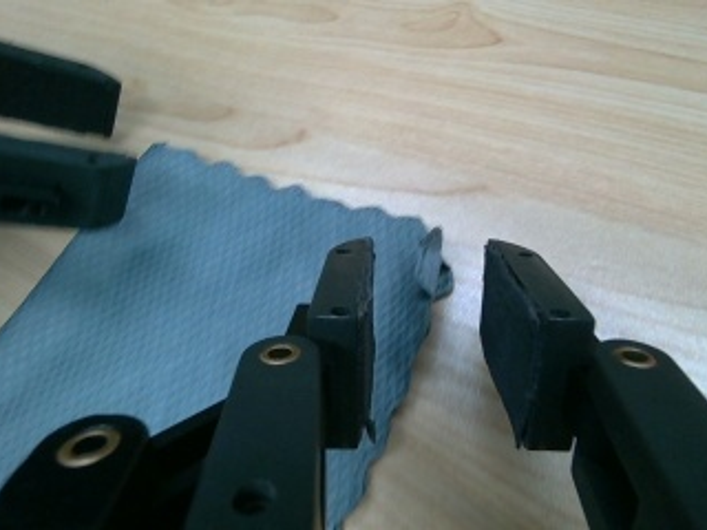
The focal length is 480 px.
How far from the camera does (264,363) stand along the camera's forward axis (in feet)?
0.222

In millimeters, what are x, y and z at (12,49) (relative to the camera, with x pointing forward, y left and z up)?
(156, 105, 66)

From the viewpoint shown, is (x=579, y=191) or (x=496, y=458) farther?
(x=579, y=191)

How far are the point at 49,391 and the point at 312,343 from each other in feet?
0.365

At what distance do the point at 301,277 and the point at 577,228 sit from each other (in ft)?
0.257

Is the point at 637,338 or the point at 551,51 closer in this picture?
the point at 637,338

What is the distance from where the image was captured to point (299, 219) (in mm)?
150

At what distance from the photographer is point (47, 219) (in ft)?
0.445

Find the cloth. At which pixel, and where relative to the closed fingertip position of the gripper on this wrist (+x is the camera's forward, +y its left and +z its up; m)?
(177, 288), offset (0.038, 0.070, -0.001)

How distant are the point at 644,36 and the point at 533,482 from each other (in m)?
0.146

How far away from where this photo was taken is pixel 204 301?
0.146 meters

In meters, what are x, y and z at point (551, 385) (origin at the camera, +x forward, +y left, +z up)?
(0.068, -0.029, -0.018)

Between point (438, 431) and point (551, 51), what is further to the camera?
point (551, 51)

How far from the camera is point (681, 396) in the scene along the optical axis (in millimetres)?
55

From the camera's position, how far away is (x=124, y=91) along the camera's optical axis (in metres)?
0.201

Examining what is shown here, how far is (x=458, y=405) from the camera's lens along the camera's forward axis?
0.114 metres

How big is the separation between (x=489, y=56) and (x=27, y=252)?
6.81 inches

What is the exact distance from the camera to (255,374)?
6.5 cm
